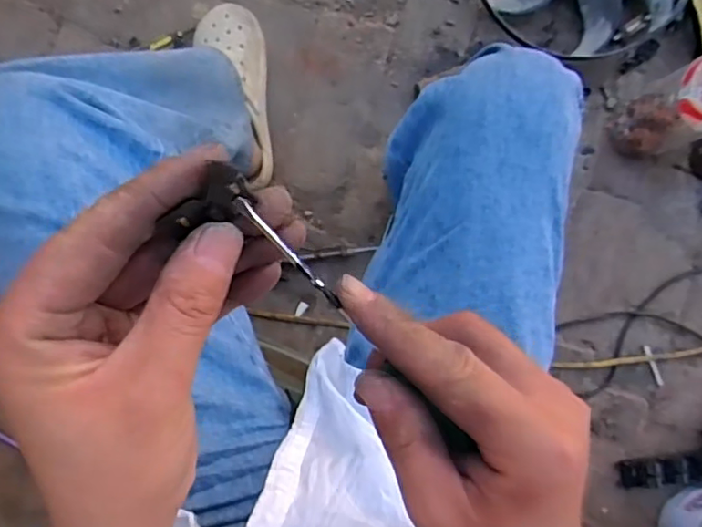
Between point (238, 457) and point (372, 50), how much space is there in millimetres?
700

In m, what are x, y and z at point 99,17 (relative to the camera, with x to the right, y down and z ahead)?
(-0.364, -0.347, 0.876)

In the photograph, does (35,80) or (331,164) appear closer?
(35,80)

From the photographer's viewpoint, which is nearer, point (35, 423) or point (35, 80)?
point (35, 423)

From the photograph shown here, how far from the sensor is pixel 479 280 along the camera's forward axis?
43.7 cm

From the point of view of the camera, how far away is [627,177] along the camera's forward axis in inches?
38.68

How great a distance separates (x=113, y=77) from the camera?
58.9cm

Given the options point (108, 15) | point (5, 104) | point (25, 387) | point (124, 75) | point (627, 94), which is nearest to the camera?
point (25, 387)

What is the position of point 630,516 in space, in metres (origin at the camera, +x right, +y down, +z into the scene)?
(0.460, 0.422, 0.950)

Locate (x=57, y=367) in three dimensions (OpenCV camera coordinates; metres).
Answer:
(-0.088, 0.032, 0.169)

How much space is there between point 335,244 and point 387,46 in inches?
12.24

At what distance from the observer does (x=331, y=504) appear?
0.378 m

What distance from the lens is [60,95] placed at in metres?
0.451

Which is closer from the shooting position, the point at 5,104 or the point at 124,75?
the point at 5,104

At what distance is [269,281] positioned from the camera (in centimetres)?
20.9

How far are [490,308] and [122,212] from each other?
31.9 cm

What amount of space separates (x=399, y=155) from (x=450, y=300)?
0.149m

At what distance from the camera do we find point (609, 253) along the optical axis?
3.259 ft

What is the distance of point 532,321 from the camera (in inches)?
17.45

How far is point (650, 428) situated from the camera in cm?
97.1

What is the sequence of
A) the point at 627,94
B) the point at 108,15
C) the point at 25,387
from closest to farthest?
the point at 25,387
the point at 108,15
the point at 627,94

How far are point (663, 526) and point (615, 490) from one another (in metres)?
0.097

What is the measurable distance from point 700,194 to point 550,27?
0.365 m
